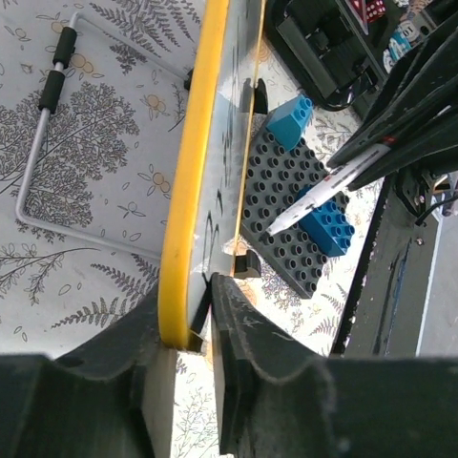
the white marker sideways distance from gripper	right 8 centimetres
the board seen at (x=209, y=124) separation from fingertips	7 centimetres
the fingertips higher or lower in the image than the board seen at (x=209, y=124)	lower
